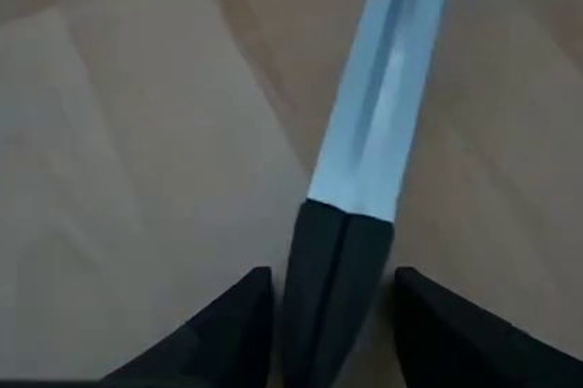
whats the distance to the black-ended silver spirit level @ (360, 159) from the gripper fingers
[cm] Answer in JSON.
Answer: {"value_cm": 3.4}
